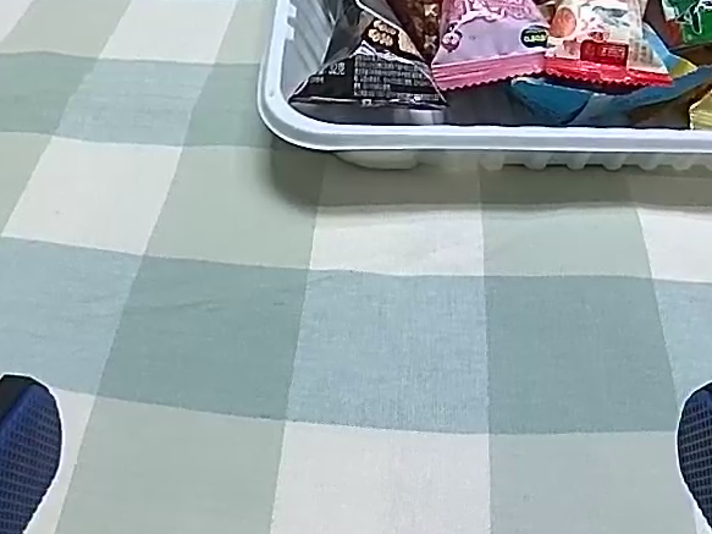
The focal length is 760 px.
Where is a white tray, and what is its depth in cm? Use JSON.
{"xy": [483, 136], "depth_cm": 23.4}
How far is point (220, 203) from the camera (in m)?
0.250
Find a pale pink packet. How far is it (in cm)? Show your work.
Position in the image: (489, 26)
Endpoints: (442, 11), (546, 30)
Apparent span = √((546 - 442)² + (30 - 11)²) = 106 px
Actual span ≈ 3.8 cm
Depth = focal length × actual span / apparent span = 760 × 3.8 / 106 = 27.2 cm
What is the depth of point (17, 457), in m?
0.090
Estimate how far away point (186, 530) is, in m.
0.166
